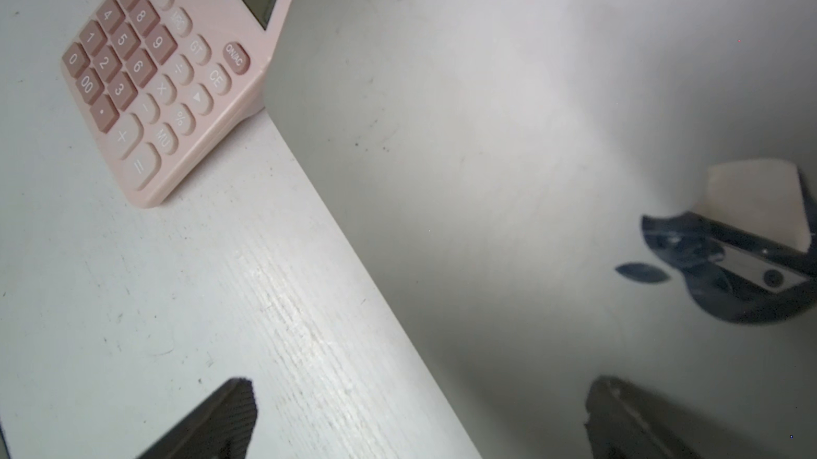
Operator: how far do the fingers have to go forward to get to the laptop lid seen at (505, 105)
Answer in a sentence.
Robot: The along-axis distance from the fingertips to the laptop lid seen at (505, 105) works out to 3.5cm.
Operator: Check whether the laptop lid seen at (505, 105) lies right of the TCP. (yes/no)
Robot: Yes
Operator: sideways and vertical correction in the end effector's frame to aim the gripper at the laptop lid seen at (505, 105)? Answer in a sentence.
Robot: To center the laptop lid seen at (505, 105) on the tool axis, the gripper moves 2.5cm to the right and 6.6cm up.
